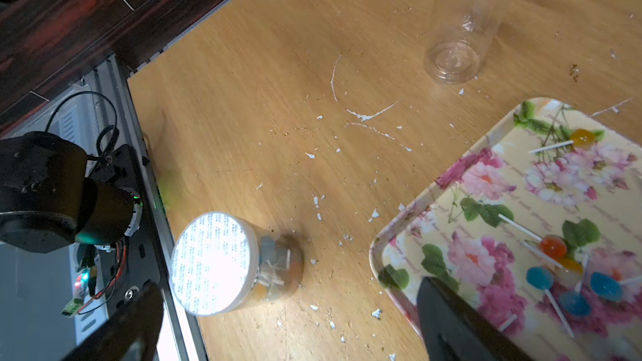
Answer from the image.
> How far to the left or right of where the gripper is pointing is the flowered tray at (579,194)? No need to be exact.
9 in to the right.
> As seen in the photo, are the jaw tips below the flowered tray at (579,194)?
Yes.
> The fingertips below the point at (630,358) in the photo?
No.
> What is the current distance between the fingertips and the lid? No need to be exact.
3 in.
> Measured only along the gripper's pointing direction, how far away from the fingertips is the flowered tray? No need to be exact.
4 in.
